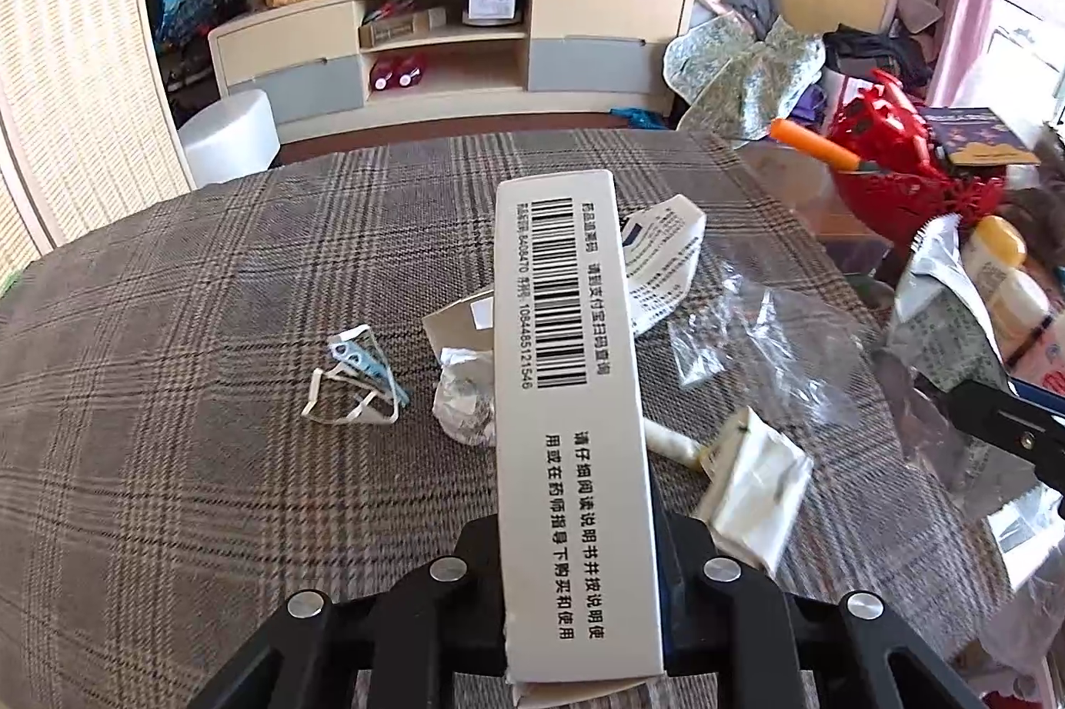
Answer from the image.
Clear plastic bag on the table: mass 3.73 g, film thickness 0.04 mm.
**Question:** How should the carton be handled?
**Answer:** Grip its sides gently, without crushing.

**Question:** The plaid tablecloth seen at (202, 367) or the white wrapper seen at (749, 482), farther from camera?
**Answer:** the plaid tablecloth

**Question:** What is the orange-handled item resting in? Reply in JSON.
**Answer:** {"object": "orange-handled item", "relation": "in", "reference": "red basket"}

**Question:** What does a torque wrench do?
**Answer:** It tightens a fastener to a set torque.

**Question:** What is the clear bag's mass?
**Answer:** The clear plastic bag has a mass of 3.73 g.

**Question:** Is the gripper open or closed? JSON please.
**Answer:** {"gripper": "closed", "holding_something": true}

